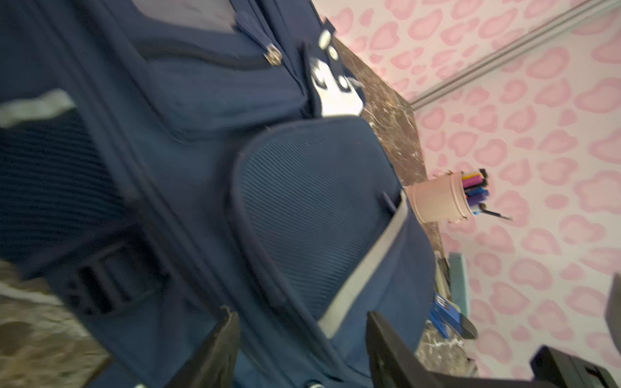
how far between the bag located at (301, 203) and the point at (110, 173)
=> I get 9.3 cm.
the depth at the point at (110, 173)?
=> I'd estimate 9.1 cm.
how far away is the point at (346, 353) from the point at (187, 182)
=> I get 10.8 cm.
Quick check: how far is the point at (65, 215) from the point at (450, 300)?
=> That's roughly 66.6 cm.
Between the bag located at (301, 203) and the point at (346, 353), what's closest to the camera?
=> The point at (346, 353) is closer to the camera.
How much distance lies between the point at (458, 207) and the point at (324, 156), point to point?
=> 42.5 cm
